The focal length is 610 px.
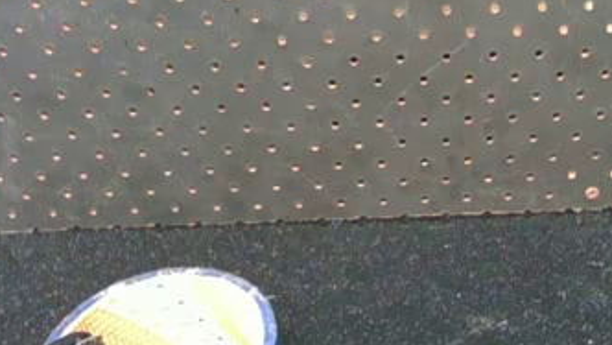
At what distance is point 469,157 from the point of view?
1.141 ft

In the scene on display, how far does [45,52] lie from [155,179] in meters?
0.092

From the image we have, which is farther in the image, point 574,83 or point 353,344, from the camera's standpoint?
point 574,83

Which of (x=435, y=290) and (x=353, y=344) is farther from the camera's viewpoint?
(x=435, y=290)

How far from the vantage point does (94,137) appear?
1.218 feet

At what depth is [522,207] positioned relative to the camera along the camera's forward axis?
359 millimetres

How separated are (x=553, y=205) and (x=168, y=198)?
0.778ft

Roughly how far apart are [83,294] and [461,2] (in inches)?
10.18

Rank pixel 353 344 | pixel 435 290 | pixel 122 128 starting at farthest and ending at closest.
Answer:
pixel 122 128 → pixel 435 290 → pixel 353 344

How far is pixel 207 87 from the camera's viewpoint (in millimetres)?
347

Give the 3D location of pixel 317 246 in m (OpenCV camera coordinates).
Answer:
(0.008, 0.043, 0.361)

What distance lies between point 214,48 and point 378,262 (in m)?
0.149

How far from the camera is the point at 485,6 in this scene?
30.5 centimetres

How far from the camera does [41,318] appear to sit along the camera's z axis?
1.113ft

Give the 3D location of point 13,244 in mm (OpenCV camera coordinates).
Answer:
(-177, 44, 400)

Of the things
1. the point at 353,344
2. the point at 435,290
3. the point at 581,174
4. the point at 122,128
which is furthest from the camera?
the point at 122,128

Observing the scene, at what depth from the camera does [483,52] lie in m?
0.317

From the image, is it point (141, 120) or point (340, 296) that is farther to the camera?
point (141, 120)

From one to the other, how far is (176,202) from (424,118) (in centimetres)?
16.1

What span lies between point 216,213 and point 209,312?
0.109m

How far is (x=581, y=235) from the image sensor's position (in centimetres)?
33.8

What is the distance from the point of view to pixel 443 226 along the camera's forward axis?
361 millimetres

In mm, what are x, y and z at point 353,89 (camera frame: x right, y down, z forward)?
(27, -47, 337)
